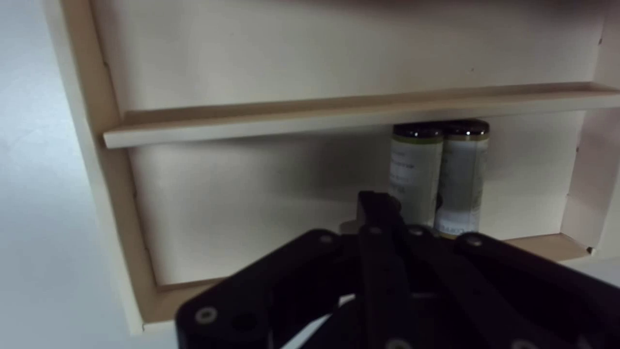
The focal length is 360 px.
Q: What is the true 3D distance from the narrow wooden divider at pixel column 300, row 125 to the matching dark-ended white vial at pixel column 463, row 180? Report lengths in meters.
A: 0.085 meters
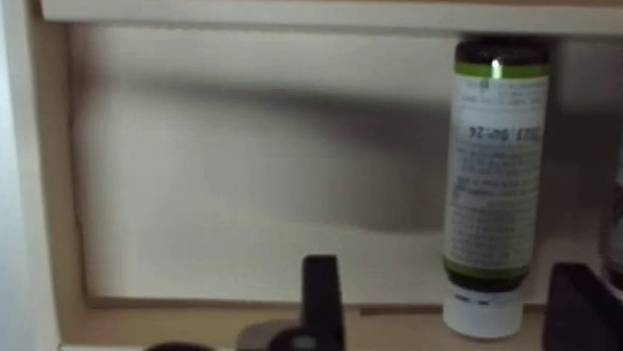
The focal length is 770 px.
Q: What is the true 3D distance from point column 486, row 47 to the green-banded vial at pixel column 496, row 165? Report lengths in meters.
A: 0.029 meters
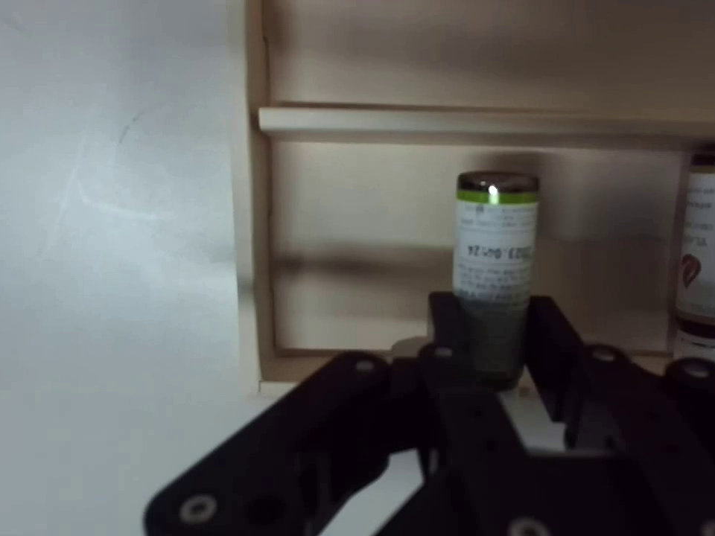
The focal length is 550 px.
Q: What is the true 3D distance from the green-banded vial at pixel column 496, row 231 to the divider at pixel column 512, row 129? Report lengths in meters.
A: 0.048 meters
